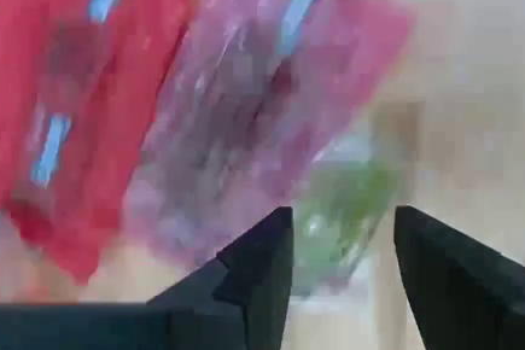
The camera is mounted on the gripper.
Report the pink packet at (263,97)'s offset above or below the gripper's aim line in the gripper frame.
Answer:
3.2 centimetres up.
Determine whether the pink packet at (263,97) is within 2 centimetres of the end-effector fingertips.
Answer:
No.
